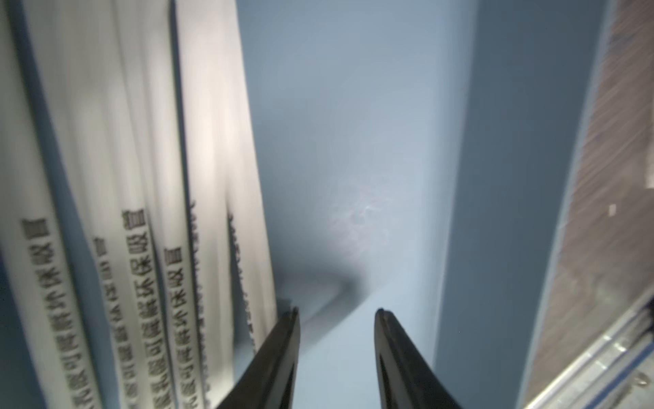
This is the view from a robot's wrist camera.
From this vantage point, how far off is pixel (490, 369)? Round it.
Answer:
~4 inches
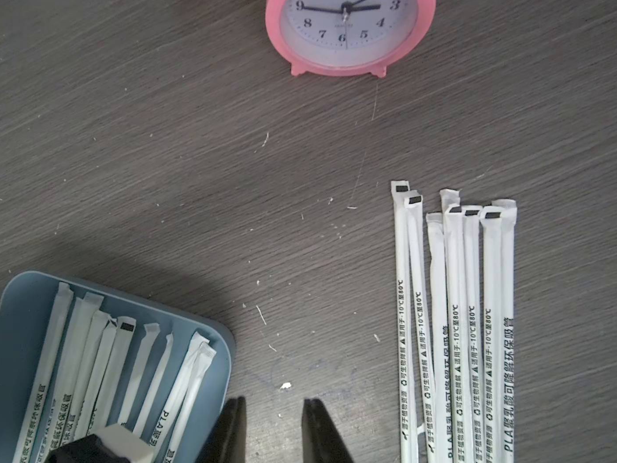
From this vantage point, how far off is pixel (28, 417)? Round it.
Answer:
~9 inches
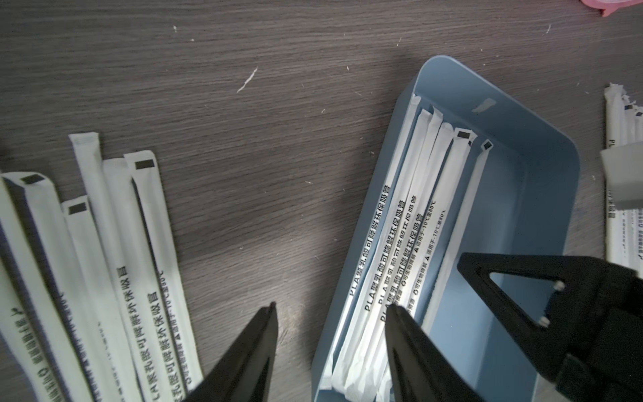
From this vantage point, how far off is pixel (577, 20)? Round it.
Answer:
~11 inches
